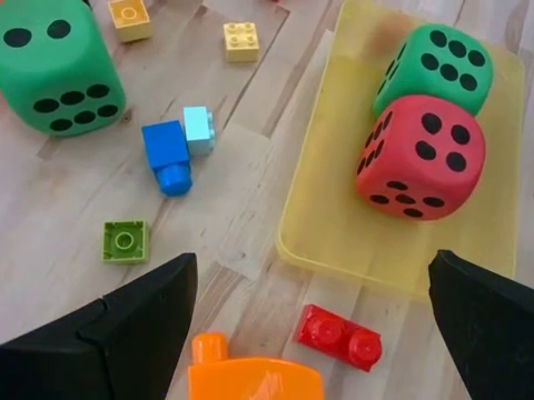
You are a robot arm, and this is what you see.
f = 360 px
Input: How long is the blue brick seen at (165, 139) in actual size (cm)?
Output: 6.1
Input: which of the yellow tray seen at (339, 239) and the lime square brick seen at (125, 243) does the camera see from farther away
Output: yellow tray
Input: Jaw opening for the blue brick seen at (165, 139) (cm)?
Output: 3.2
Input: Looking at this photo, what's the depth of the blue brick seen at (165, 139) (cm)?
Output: 29.9
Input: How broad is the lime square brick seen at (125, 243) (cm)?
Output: 3.4
